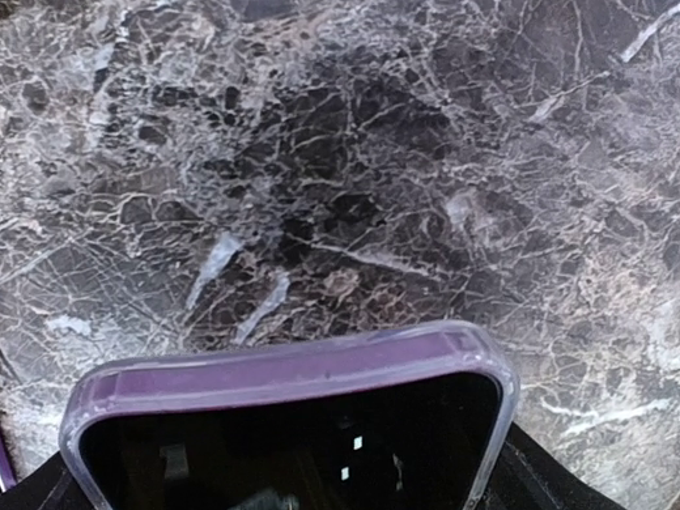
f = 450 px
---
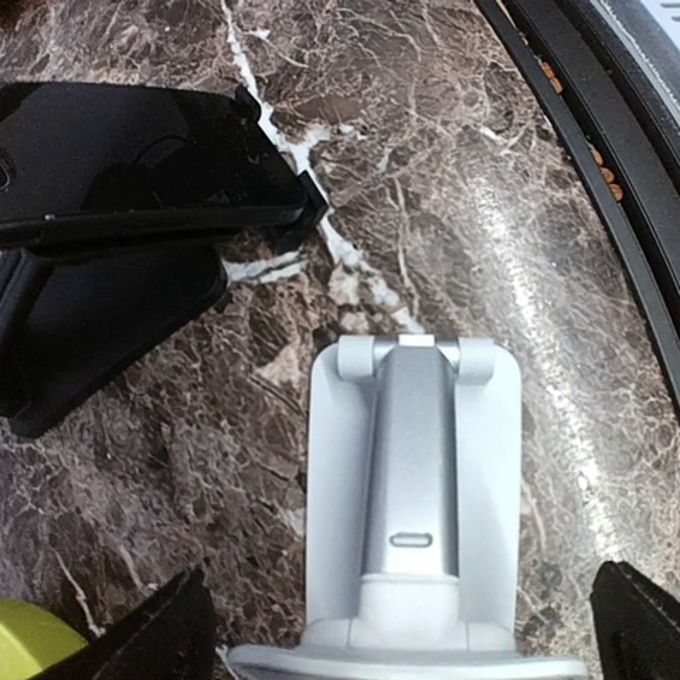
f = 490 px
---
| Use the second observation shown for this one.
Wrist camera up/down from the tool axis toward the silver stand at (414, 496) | up |
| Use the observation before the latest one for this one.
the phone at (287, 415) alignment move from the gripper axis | 0.1 inches left, 1.3 inches up |
